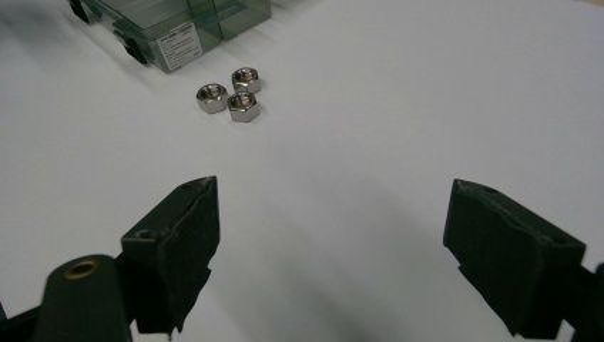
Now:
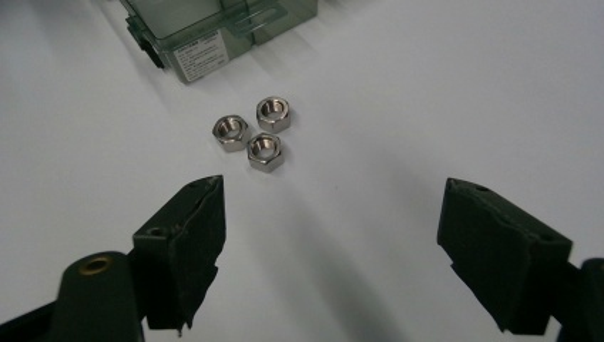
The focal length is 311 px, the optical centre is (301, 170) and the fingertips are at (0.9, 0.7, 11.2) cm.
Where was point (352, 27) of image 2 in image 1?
[301, 22]
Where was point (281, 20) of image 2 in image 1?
[241, 14]
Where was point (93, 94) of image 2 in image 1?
[83, 91]
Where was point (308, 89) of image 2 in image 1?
[272, 64]
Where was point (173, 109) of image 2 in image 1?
[158, 91]
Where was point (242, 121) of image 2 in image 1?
[221, 87]
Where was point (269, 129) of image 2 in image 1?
[244, 90]
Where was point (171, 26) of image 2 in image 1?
[153, 19]
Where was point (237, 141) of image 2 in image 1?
[217, 101]
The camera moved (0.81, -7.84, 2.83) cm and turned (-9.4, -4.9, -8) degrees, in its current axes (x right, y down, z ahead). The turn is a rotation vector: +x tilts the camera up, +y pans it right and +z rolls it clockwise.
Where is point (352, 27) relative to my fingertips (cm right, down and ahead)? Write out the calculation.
Same point in image 1: (301, 22)
Lens distortion: small
With the camera's turn undone = (301, 22) rotated by (9.4, 4.9, 8) degrees = (356, -44)
Shift in y = -44 − 27 = -71 px
Pixels from centre = -44 − 170 = -214 px
Depth = (focal length × move down − pixels from centre × move ahead) ÷ shift = (311 × (-7.84) − (-214) × 2.83) ÷ (-71) = (-2438.24 − (-605.62)) ÷ (-71) = -1832.62 ÷ (-71) = 25.8 cm
Right of the camera ≈ 4.3 cm
Down from the camera ≈ -12.0 cm
From the fingertips = (right, down, depth) − fingertips = (4.3, -12.0, 25.8) − (0.9, 0.7, 11.2) = (3.4, -12.7, 14.6) cm
If I closed now, would that point be between the fingertips? no
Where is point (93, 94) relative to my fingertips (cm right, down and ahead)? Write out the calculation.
Same point in image 1: (83, 91)
Lens distortion: small
With the camera's turn undone = (83, 91) rotated by (9.4, 4.9, 8) degrees = (125, 11)
Shift in y = 11 − 94 = -83 px
Pixels from centre = 11 − 170 = -159 px
Depth = (focal length × move down − pixels from centre × move ahead) ÷ shift = (311 × (-7.84) − (-159) × 2.83) ÷ (-83) = (-2438.24 − (-449.97)) ÷ (-83) = -1988.27 ÷ (-83) = 24.0 cm
Right of the camera ≈ -16.3 cm
Down from the camera ≈ -5.9 cm
From the fingertips = (right, down, depth) − fingertips = (-16.3, -5.9, 24.0) − (0.9, 0.7, 11.2) = (-17.2, -6.6, 12.8) cm
If I closed now, would that point be between the fingertips? no
